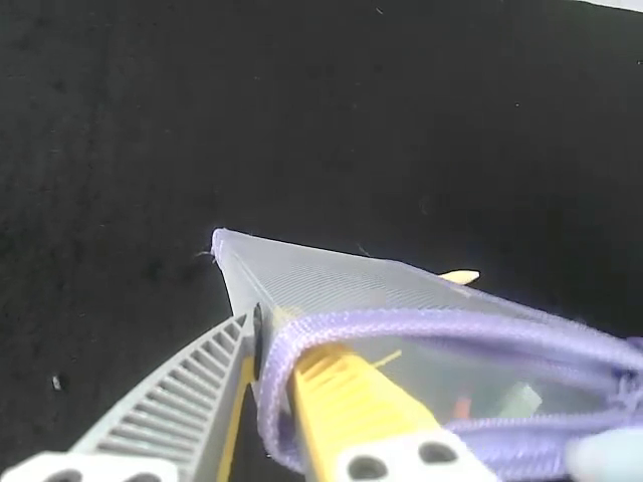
Distance of the point at (193, 293) from the lens?
A: 32cm
B: 12cm
C: 7cm
D: 20cm
A: 32cm
What depth does the camera see the point at (416, 93) at?
A: 20cm
B: 38cm
C: 10cm
B: 38cm
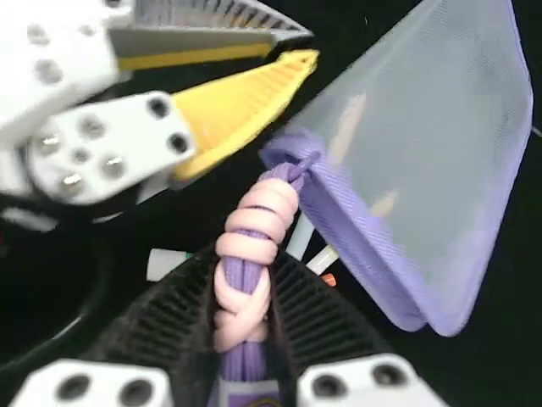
Distance of the point at (267, 197) from the lens?
A: 17cm
B: 11cm
B: 11cm
What depth does the camera see the point at (265, 231) at?
A: 11cm
B: 8cm
A: 11cm
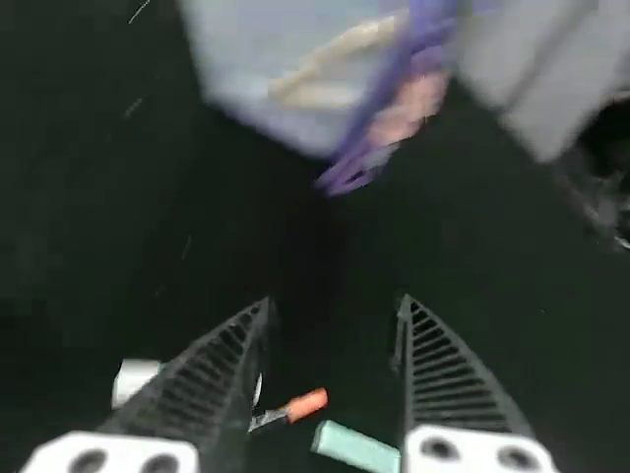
Distance of the teal glue stick at (357, 449) from the lens?
A: 110cm
B: 216cm
C: 56cm
D: 29cm
D: 29cm
What depth does the camera see the point at (138, 344) at?
A: 27cm
B: 12cm
C: 58cm
D: 6cm
A: 27cm
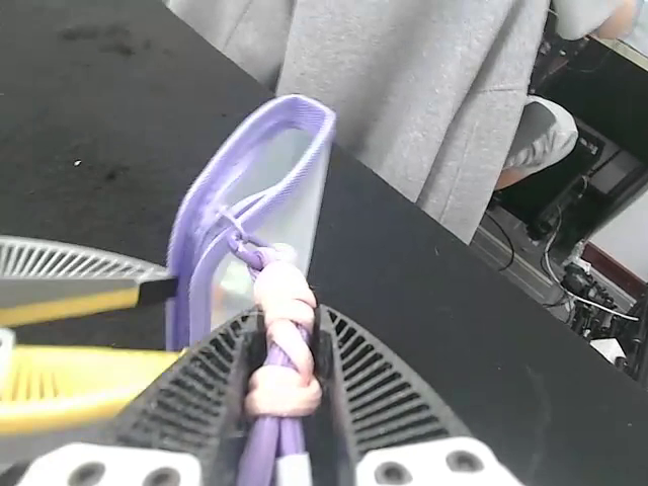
Distance of the grey curtain at (424, 91) from the lens?
A: 84cm
B: 54cm
C: 131cm
B: 54cm
What depth does the camera see the point at (424, 395) at?
A: 6cm
B: 9cm
C: 14cm
D: 20cm
B: 9cm
